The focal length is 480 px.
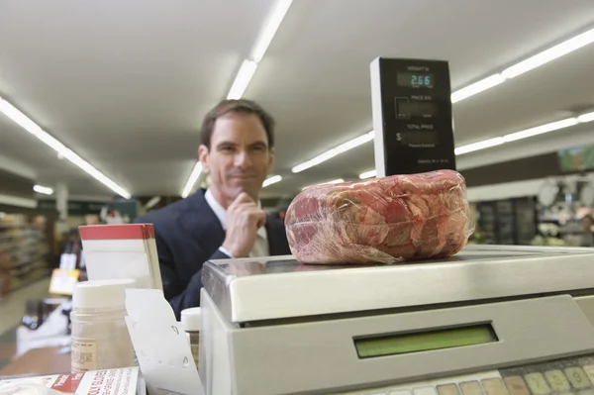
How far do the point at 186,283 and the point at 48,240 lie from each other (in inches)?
424

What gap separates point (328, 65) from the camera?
443 cm

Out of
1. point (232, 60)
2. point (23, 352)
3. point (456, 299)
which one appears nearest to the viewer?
point (456, 299)

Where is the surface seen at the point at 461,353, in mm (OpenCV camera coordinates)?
(141, 133, 406)

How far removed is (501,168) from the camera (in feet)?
30.1

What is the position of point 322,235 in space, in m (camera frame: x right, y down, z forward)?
(0.03, 0.04, 0.50)

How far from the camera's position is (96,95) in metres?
5.16

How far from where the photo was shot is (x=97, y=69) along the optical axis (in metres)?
4.40

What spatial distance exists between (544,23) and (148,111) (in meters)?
4.32

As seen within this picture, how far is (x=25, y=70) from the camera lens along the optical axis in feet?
14.4

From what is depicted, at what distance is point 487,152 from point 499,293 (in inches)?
370

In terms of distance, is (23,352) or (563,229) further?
(563,229)

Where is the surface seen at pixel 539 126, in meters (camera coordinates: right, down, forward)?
(3.55, -1.05, 6.98)

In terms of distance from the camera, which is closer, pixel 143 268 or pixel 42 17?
pixel 143 268

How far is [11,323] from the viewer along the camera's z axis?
5855mm

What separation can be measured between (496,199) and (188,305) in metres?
9.33

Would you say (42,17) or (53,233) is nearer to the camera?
(42,17)

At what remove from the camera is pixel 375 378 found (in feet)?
1.23

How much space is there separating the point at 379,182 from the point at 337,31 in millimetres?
3454

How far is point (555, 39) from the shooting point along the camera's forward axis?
3.87 meters

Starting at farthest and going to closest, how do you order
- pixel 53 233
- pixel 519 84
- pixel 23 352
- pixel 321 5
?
pixel 53 233
pixel 519 84
pixel 321 5
pixel 23 352

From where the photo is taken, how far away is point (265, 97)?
5324 millimetres

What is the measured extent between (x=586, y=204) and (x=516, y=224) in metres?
1.64
